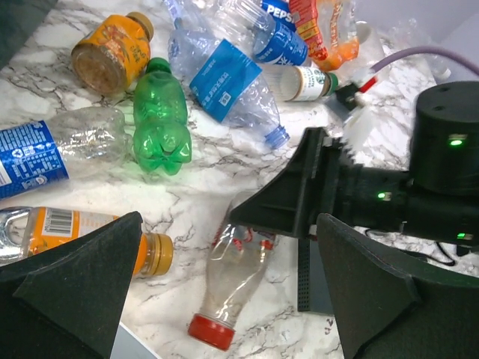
| width across the green bottle @ <162, 137> | 6 centimetres |
| foreground pick, the crushed bottle @ <240, 252> vs the orange-banded bottle @ <50, 227> | The orange-banded bottle |
| Euclidean the orange-banded bottle @ <50, 227>–the green bottle @ <162, 137> | 12 centimetres |
| depth at the green bottle @ <162, 137> | 28 centimetres |
